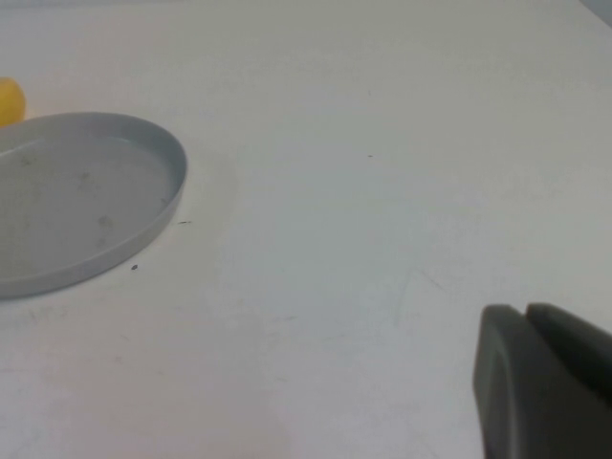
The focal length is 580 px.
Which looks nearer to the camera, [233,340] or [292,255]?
[233,340]

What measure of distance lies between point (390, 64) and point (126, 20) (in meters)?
0.29

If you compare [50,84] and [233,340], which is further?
[50,84]

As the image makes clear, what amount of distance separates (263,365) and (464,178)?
0.20 meters

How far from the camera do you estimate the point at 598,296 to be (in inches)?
12.41

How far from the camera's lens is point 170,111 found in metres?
0.47

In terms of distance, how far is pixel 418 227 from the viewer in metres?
0.36

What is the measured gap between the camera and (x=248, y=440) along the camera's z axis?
0.25 metres

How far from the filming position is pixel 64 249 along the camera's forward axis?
0.34 meters

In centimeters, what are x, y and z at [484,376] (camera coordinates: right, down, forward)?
(3.6, 2.7, 11.8)

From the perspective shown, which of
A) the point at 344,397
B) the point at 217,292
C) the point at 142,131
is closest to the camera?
the point at 344,397

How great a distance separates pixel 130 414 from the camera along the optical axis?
0.863ft

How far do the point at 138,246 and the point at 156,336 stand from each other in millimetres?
67

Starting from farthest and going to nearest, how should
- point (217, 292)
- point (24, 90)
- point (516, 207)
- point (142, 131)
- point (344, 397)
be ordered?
point (24, 90) > point (142, 131) > point (516, 207) > point (217, 292) > point (344, 397)

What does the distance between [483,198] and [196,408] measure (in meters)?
0.23

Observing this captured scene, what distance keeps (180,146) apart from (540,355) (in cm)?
34.3

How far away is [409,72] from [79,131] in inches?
11.33

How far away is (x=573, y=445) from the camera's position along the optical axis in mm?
67

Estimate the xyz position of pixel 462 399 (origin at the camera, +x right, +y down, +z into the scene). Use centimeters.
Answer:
(7.3, 7.2, 26.8)

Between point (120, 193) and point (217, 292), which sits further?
point (120, 193)

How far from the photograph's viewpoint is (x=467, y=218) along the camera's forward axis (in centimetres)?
36.7

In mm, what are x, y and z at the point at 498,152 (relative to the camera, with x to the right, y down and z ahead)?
(142, -65, 425)

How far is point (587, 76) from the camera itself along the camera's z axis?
520 millimetres
